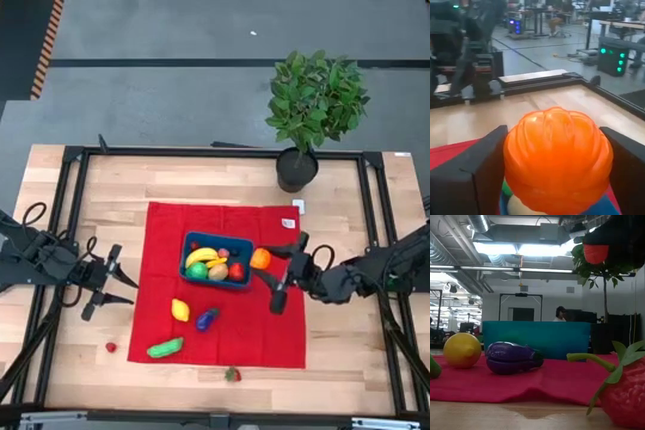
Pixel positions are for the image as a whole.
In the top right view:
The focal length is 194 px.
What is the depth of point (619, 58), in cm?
323.3
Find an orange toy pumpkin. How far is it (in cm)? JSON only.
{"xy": [558, 158], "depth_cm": 7.8}
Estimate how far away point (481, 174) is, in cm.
6.6
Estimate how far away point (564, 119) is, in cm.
8.9
